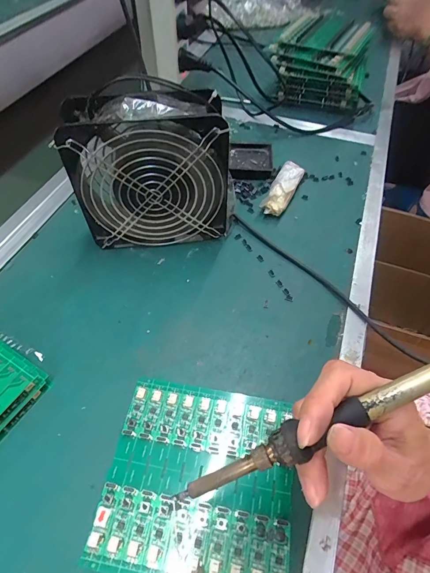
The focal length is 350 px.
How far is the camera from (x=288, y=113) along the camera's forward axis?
571mm

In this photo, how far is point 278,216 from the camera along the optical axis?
430 millimetres

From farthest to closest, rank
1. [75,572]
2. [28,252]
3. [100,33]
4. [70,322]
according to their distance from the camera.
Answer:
1. [100,33]
2. [28,252]
3. [70,322]
4. [75,572]

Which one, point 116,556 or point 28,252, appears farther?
point 28,252

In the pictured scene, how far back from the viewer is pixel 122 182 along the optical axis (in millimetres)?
331

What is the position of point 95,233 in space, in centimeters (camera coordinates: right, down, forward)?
(-13.2, -5.9, 38.6)

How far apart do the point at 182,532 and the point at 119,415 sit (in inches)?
3.89

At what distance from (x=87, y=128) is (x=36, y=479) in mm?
284

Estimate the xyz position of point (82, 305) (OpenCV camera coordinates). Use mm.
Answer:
(-136, 19, 358)

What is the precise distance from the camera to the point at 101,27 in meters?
0.613

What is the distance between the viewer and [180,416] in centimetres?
29.4

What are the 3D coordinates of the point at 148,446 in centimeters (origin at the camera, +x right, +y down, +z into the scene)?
(-5.3, 12.8, 28.0)

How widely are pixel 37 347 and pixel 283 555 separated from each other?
0.867ft

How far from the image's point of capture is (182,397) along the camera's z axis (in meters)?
0.303

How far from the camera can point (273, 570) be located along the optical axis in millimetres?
235

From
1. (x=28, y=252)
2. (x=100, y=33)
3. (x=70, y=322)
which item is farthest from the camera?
(x=100, y=33)

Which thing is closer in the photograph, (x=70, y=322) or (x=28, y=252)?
(x=70, y=322)

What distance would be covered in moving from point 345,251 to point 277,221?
88mm

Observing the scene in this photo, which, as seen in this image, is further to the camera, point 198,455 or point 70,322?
point 70,322

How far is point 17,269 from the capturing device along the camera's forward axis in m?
0.384

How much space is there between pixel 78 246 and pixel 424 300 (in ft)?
3.519

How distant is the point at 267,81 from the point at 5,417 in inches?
22.98

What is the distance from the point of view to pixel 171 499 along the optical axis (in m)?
0.258
